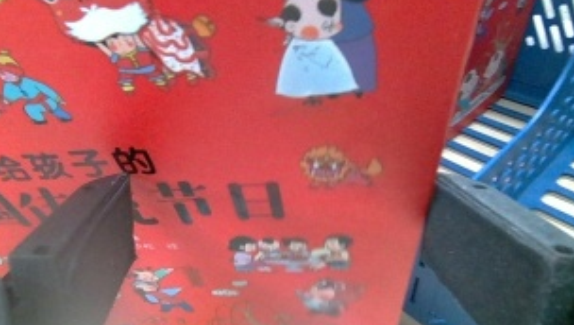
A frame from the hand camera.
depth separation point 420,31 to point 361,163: 2.0 cm
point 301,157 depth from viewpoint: 8.9 cm
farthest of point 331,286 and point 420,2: point 331,286
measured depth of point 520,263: 7.4 cm
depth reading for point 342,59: 7.3 cm
